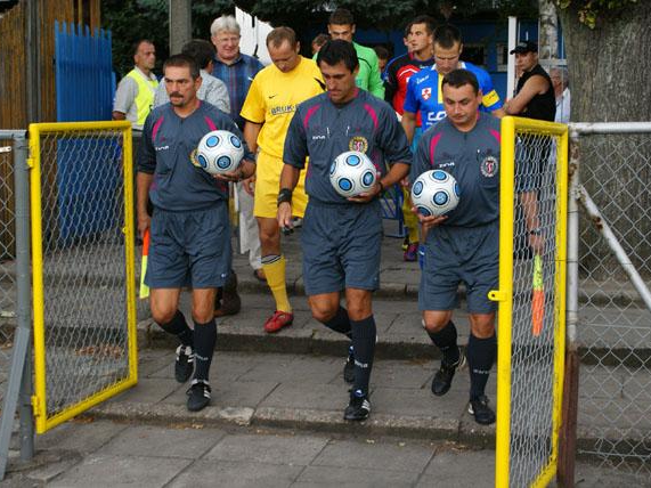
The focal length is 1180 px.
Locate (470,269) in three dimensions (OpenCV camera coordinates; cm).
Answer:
(75, 13, 615)

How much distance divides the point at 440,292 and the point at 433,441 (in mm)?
798

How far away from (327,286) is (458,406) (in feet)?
3.26

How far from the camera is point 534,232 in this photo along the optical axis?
16.6ft

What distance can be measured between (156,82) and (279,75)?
3.64m

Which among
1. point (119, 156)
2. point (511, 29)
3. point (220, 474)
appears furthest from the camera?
point (511, 29)

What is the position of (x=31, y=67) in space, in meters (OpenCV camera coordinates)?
(-2.61, -1.56, 10.48)

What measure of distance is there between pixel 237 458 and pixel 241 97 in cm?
373

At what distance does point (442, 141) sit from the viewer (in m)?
6.14

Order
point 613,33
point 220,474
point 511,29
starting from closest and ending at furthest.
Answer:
point 220,474
point 613,33
point 511,29

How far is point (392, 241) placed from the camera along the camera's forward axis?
11177mm

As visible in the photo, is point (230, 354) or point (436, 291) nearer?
point (436, 291)

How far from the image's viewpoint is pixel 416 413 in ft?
21.3

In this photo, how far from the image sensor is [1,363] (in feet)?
26.3

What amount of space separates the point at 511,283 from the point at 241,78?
476 cm

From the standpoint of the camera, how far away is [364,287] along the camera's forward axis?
6.46m

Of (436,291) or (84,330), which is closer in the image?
(436,291)

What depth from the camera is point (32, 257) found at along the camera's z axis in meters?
6.10

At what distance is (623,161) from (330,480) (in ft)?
11.9

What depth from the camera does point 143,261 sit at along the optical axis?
7372 mm

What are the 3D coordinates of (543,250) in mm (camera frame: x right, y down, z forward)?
(958, 28, 5191)

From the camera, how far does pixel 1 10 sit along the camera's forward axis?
15120 mm

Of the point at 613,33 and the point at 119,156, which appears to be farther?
the point at 613,33
